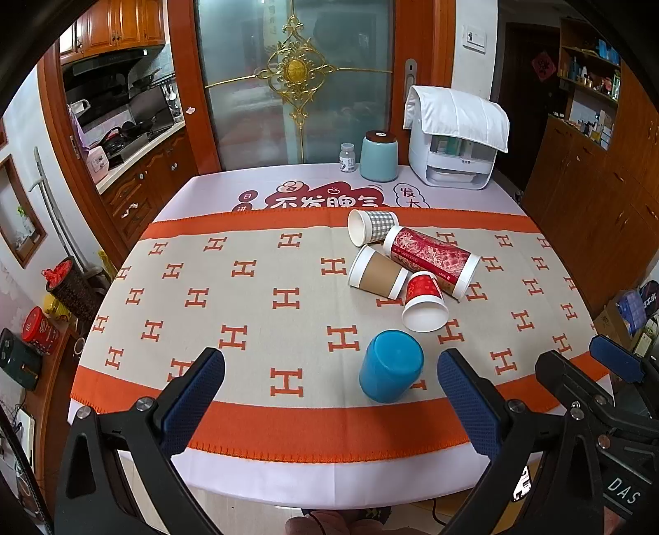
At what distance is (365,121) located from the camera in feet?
2.454

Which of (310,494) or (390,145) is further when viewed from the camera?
(390,145)

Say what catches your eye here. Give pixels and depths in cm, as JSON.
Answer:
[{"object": "teal canister", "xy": [379, 157], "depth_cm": 65.4}, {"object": "small white jar", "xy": [347, 157], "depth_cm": 72.6}, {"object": "blue cup", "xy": [391, 365], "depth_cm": 25.2}, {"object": "table", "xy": [231, 301], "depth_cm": 43.7}, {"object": "cloth", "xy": [459, 114], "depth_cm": 50.8}]

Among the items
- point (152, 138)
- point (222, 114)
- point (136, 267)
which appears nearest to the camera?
point (136, 267)

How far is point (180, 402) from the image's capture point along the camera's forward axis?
7.2 cm

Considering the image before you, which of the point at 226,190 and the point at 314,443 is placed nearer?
the point at 314,443

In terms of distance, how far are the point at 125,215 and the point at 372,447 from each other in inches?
67.85

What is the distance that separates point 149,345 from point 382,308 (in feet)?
1.407

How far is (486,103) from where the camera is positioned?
0.503 meters

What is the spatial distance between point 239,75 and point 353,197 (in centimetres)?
57.4

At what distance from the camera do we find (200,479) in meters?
0.233

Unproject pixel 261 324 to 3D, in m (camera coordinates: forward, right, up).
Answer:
(0.405, -0.110, -0.074)

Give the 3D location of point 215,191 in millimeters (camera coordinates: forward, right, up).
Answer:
(717, -359, 279)

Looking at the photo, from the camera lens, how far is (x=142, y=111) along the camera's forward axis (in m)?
1.478

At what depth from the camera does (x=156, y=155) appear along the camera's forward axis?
55.92 inches

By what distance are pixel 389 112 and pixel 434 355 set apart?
2.564 feet

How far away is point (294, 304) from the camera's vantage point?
1.413 ft

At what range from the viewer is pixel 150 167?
1.371 meters
